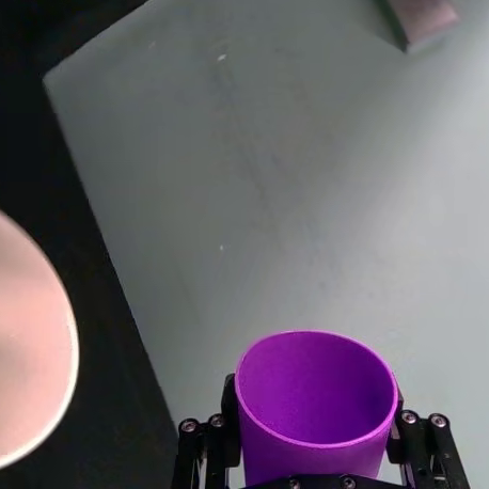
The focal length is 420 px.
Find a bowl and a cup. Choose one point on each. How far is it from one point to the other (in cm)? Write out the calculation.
Bowl: at (4, 302), depth: about 24.2 cm
Cup: at (317, 393), depth: about 16.3 cm
Offset in the image plane: about 17.6 cm
Depth offset = 24.2 - 16.3 = 7.9 cm
Distance = sqrt(offset in the image plane^2 + depth offset^2) = sqrt(17.6^2 + 7.9^2) = 19.3 cm
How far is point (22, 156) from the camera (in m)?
0.40
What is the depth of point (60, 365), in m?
0.23
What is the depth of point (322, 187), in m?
0.73
